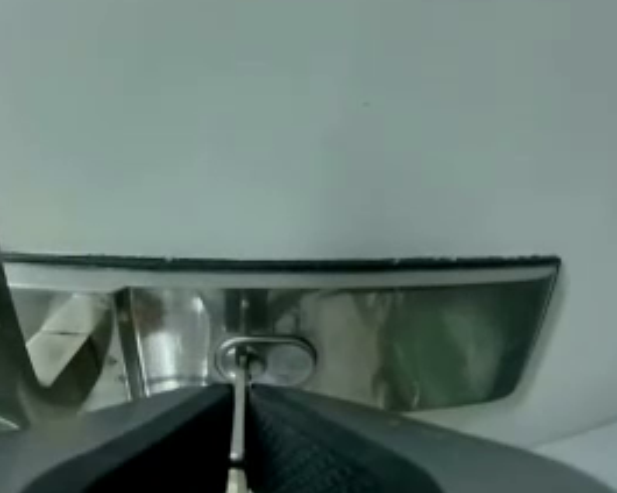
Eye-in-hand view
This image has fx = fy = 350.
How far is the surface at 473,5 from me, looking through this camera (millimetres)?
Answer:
115
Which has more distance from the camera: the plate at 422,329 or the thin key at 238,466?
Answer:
plate
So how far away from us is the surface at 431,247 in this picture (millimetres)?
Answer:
154
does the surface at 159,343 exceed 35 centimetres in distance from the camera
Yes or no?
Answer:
No.
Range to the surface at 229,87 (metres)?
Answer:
0.111
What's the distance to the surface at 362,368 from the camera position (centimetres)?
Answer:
16.7
